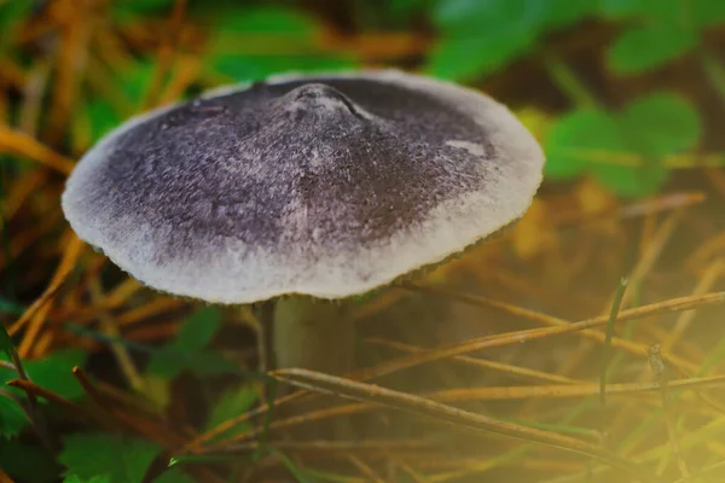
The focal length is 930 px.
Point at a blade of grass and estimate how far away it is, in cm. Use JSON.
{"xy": [608, 349], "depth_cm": 11.1}
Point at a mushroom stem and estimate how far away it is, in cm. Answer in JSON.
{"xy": [313, 335], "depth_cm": 13.2}
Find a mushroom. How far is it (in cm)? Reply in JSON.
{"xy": [305, 193], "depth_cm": 10.7}
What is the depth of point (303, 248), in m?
0.102
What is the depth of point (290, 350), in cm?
13.5
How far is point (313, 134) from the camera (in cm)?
11.3
